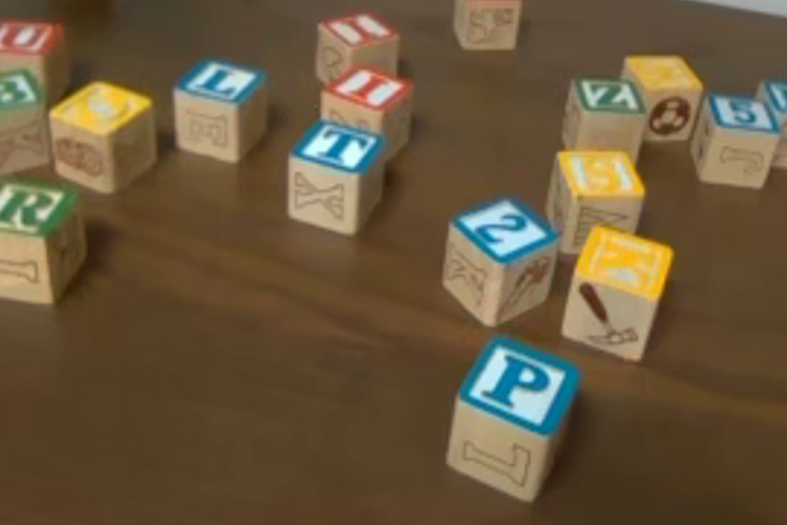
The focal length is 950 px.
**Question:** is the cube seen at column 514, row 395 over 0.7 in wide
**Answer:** yes

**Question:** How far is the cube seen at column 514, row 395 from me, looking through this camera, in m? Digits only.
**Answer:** 0.275

